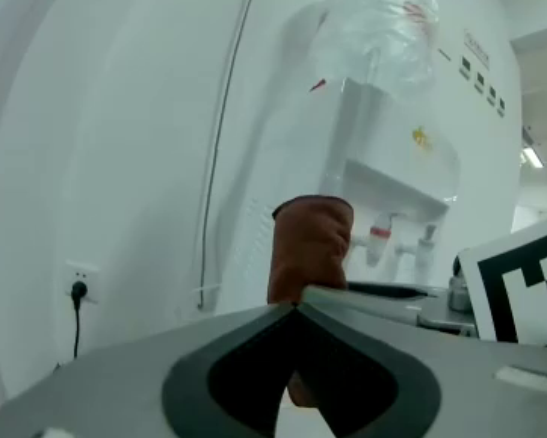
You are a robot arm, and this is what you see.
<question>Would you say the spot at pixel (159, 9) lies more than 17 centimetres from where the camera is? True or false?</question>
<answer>True.</answer>
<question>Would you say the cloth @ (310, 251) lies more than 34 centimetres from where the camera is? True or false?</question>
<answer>False.</answer>
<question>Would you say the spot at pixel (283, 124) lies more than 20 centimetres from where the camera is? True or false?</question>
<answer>True.</answer>
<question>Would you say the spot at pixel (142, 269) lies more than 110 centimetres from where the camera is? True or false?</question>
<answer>False.</answer>
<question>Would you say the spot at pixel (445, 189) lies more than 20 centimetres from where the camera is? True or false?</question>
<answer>True.</answer>
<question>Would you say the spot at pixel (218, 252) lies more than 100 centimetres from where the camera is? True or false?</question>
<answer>False.</answer>
